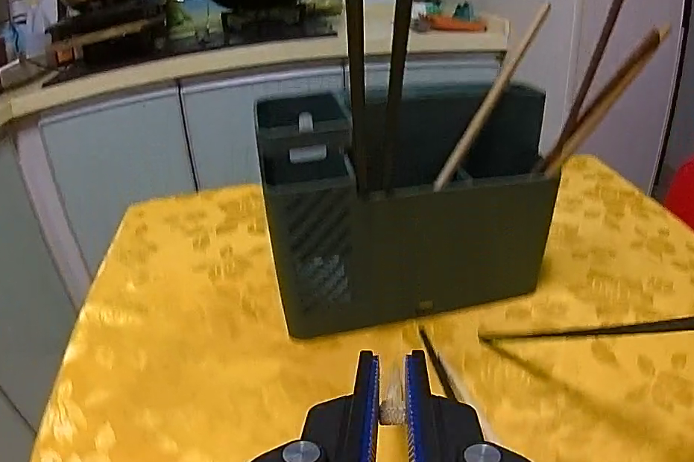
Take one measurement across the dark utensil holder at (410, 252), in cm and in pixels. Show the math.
Real size ~ 15.2 cm
Opposite edges: (401, 112), (426, 314)
Size in pixels = sqrt((426 - 401)**2 + (314 - 112)**2) = 204 px
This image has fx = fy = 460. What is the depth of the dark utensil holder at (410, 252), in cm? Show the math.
Distance = focal length * real size / size in pixels = 460 * 15.2 / 204 = 34.3 cm
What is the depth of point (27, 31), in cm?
94.6
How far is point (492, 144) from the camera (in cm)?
33.3
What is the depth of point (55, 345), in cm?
91.7
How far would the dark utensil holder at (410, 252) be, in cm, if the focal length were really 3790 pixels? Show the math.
Distance = focal length * real size / size in pixels = 3790 * 15.2 / 204 = 282.4 cm
